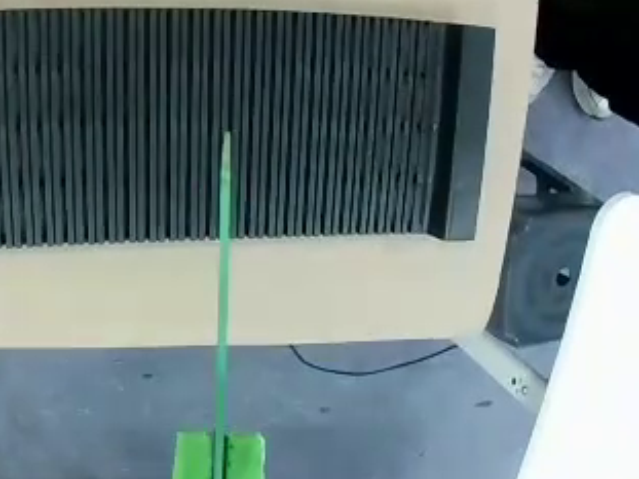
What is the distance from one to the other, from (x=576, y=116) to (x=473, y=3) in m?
1.24

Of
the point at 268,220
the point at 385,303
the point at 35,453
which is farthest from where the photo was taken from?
the point at 35,453

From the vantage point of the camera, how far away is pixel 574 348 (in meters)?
0.77

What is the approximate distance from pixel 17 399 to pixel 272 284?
1.13 meters

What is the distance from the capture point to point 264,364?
1677 millimetres

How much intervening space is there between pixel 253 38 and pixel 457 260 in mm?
281

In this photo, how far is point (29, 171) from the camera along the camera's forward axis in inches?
19.99

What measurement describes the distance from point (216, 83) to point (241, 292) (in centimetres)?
18.0

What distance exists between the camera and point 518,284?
4.365ft

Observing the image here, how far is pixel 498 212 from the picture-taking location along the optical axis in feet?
2.22

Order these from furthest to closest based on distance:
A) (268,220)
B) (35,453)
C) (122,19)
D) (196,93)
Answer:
(35,453) > (268,220) > (196,93) > (122,19)

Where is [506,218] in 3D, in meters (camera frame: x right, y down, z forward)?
(0.177, -0.020, 0.682)

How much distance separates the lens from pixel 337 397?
5.804ft

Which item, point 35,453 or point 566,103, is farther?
point 566,103

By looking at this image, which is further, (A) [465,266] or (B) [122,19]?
(A) [465,266]

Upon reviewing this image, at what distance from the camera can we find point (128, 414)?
63.21 inches

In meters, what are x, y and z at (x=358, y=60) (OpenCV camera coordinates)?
(0.033, -0.140, 0.568)

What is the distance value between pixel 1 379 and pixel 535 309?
1125 millimetres

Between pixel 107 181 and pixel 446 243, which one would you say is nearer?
pixel 107 181

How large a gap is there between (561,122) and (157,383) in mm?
1144

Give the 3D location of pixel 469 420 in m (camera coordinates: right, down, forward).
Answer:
(0.413, 0.479, 1.921)

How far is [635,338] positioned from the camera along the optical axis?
0.81 metres

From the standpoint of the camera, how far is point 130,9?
499 mm
